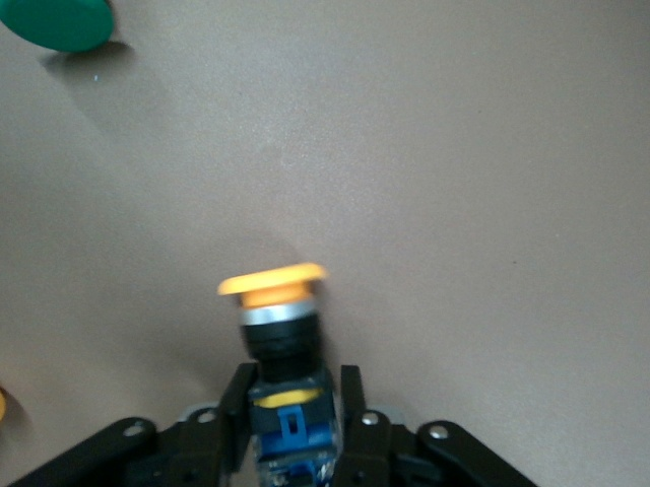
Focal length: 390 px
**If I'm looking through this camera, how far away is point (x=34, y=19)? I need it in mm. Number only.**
147

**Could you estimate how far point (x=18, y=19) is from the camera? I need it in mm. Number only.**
146

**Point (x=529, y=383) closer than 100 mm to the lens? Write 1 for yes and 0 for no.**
0

